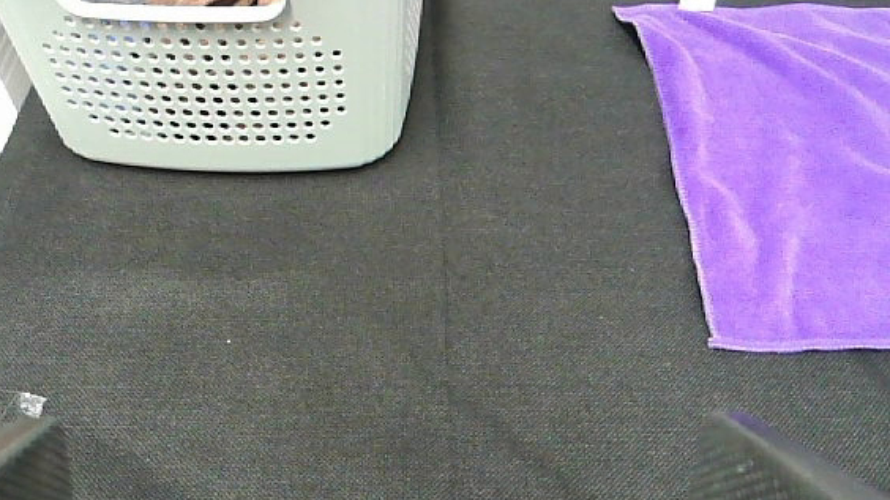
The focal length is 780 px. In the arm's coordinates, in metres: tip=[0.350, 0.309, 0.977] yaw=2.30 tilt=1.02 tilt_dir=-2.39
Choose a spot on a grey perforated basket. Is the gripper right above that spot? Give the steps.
Grey perforated basket: pixel (243, 79)
Where the gripper would land: below the picture
Offset right in the picture ≈ -0.079 m
Offset up in the picture ≈ 0.303 m
Picture right, in the arm's axes = (cos(yaw), sin(yaw)) = (cos(2.30), sin(2.30)) = (-0.666, 0.746)
Picture up, in the arm's axes = (-sin(yaw), cos(yaw)) = (-0.746, -0.666)
Move = offset right · picture right + offset up · picture up = -0.079 · (-0.666, 0.746) + 0.303 · (-0.746, -0.666) = (-0.173, -0.261) m
New position = tip + move = (0.350, 0.309) + (-0.173, -0.261) = (0.177, 0.048) m
Length of the move = √((-0.173)² + (-0.261)²) = 0.313 m
Lined up (within 0.02 m)? 0.313 ≥ 0.02, so no
